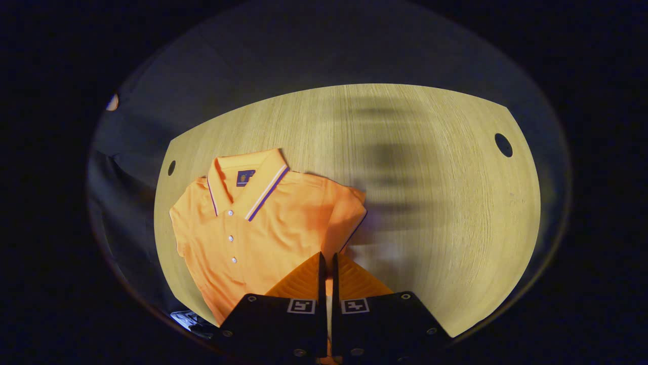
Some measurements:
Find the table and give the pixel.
(430, 203)
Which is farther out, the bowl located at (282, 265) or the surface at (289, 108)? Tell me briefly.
There isn't a bowl in this view.
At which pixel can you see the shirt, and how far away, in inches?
(253, 233), 8.7 inches
